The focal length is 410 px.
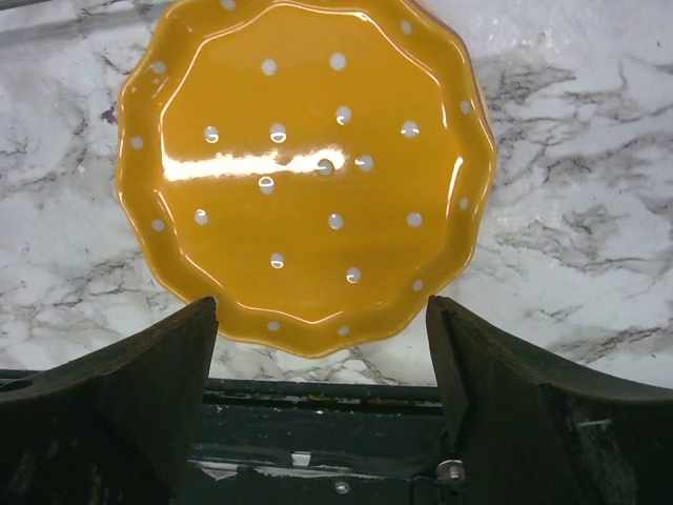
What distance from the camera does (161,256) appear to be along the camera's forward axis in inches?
9.30

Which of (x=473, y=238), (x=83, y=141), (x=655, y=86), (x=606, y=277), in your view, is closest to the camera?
(x=473, y=238)

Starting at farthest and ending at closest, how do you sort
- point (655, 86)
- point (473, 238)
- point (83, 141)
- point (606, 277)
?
point (83, 141)
point (606, 277)
point (655, 86)
point (473, 238)

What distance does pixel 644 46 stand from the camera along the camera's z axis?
21.6 cm

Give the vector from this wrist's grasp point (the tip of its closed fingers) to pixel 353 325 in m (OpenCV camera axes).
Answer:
(0.014, 0.019, 0.077)

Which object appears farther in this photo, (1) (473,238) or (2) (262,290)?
(2) (262,290)

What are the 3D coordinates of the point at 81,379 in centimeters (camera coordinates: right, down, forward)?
(-5.0, 2.4, 7.9)

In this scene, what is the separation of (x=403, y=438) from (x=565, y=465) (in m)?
0.288

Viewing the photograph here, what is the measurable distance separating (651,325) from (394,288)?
0.179 meters

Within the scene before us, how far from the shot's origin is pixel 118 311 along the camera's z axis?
33.4 centimetres

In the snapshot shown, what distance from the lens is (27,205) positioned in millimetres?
314

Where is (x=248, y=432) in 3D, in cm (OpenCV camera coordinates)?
(-7.9, 15.3, 35.4)

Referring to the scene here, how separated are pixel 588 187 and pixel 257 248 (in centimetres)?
19.9

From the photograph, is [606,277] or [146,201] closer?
[146,201]

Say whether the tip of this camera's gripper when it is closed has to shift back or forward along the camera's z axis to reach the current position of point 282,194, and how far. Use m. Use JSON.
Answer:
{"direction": "forward", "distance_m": 0.075}

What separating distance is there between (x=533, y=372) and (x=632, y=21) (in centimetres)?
22.9

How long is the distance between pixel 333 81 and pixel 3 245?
1.011ft

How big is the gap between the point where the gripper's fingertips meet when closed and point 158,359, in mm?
61

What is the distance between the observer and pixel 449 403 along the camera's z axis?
5.26 inches

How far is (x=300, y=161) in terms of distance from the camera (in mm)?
218

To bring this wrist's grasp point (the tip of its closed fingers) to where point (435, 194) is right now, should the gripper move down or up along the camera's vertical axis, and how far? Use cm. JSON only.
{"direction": "up", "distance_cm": 5.1}

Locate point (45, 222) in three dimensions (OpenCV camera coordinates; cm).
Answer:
(-22.8, -2.6, 31.6)

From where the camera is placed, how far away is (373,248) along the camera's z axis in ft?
0.727

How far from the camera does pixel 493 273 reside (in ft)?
0.886

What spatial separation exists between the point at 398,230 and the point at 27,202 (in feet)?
0.947

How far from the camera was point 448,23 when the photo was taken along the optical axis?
22.7cm

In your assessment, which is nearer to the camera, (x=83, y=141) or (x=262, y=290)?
(x=262, y=290)
